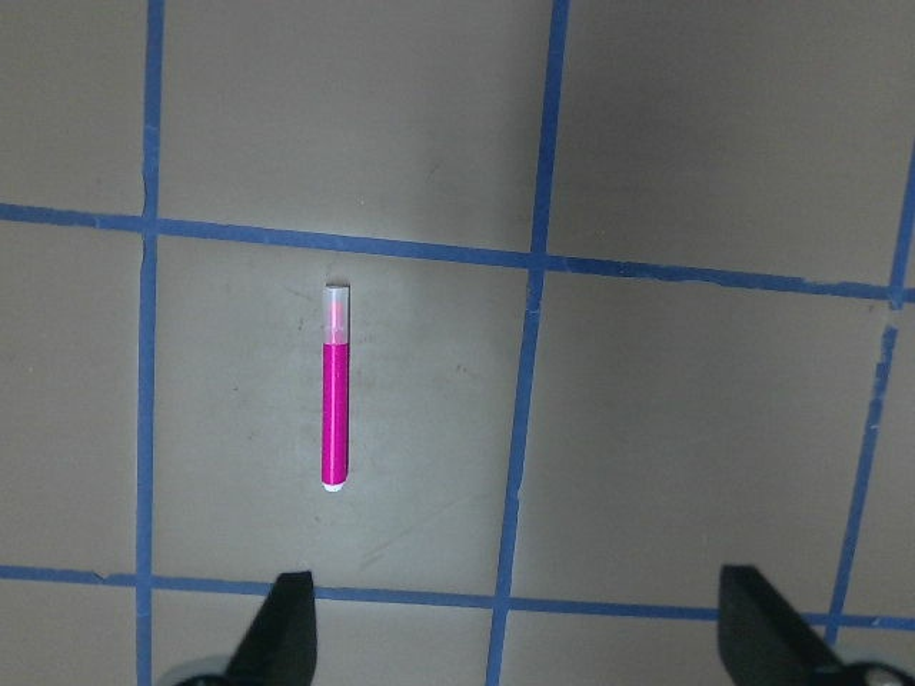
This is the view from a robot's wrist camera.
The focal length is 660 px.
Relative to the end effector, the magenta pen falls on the left.
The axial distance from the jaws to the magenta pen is 25 centimetres.
